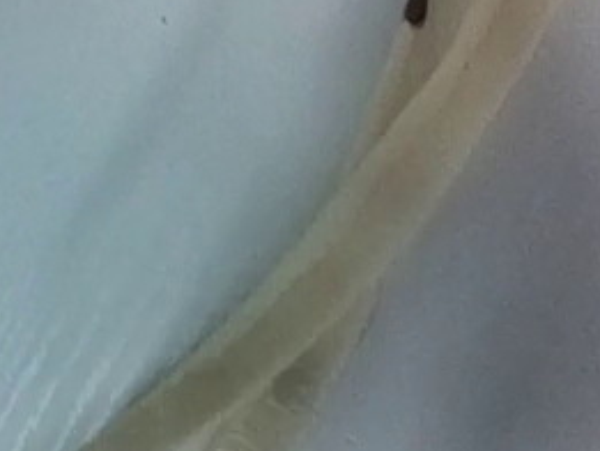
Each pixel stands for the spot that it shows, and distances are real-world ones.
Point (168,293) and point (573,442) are 6.7 centimetres apart.
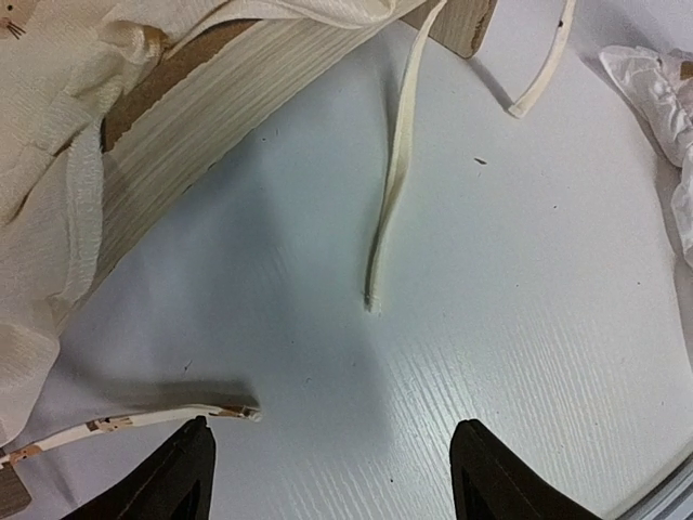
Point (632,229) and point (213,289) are 28.2 centimetres apart.
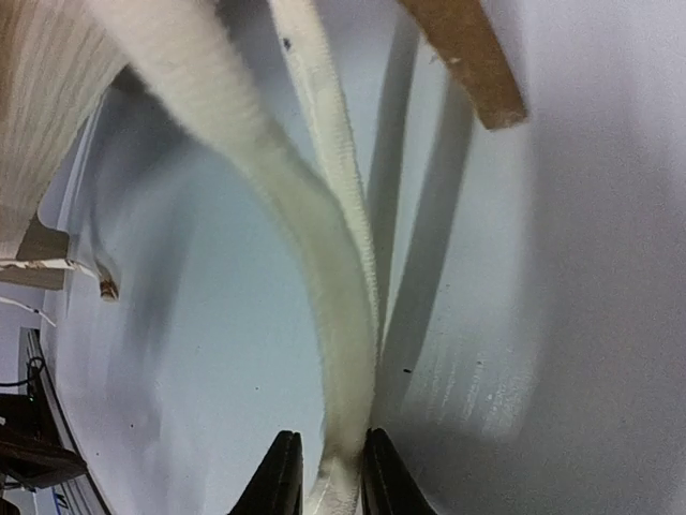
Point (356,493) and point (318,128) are 9.7 centimetres apart.
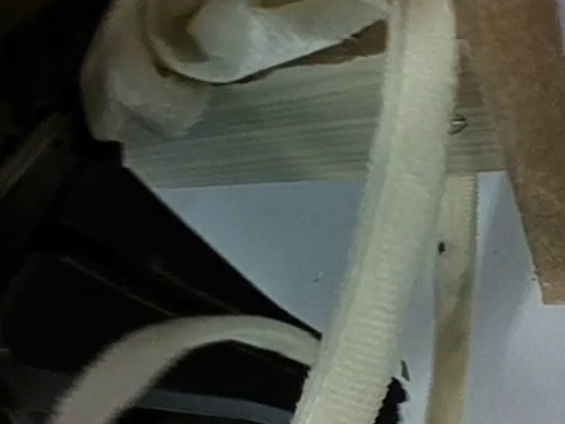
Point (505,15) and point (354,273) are 4.0 centimetres apart.
